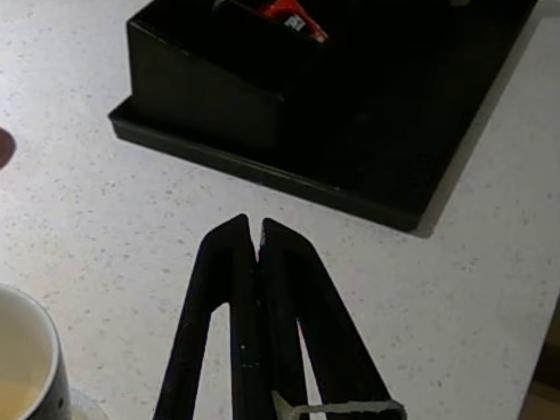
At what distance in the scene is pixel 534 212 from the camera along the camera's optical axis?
514mm

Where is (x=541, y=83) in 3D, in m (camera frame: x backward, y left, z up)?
(-0.642, -0.209, 0.100)

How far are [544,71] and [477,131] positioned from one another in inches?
4.55

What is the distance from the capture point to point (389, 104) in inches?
23.70

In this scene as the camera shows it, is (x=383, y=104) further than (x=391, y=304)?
Yes

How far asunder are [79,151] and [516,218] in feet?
1.01

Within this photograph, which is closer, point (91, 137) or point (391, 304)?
point (391, 304)

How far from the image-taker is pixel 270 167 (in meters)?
0.52

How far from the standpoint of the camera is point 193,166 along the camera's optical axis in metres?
0.54

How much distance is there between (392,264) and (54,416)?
0.25 meters

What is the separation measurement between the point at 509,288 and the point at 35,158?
0.34 m

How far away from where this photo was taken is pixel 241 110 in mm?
501

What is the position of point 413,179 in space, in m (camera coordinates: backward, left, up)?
(-0.523, -0.089, 0.019)

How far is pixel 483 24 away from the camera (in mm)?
710

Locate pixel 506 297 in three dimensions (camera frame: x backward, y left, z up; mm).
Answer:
(-452, -133, -53)

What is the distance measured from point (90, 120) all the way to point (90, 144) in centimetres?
3.2

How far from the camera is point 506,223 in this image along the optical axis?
50.4 centimetres

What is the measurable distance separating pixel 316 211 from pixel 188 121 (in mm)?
112

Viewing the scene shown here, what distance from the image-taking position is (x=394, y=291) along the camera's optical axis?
0.45m

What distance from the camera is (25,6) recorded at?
71.5 centimetres
